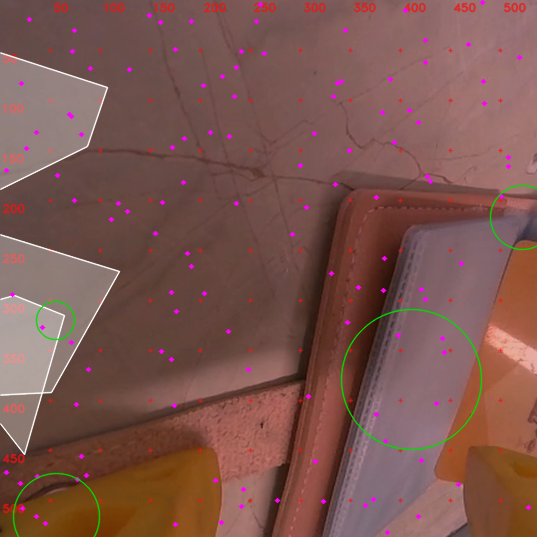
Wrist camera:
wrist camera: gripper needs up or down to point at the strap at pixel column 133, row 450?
Up.
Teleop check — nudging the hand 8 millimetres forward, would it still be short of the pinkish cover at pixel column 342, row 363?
Yes.
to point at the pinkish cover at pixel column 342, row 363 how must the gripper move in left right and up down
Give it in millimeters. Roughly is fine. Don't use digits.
Right zero millimetres, up thirteen millimetres.
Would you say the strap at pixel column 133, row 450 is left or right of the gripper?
Left.
